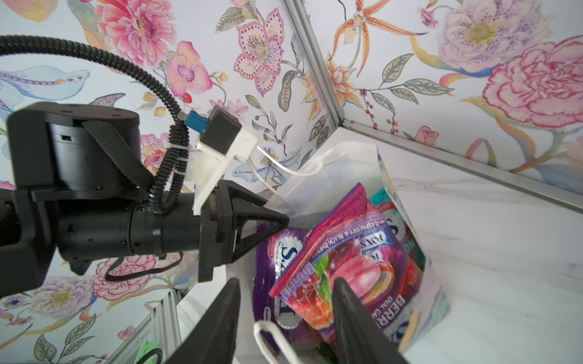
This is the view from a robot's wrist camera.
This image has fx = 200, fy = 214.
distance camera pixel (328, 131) I'd say 28.7 in.
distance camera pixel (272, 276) I'd say 9.8 in.
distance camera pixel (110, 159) I'd say 6.1 in.
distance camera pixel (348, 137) I'd say 24.3 in.
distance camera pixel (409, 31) I'd say 14.1 in.
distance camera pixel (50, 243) I'd say 6.3 in.
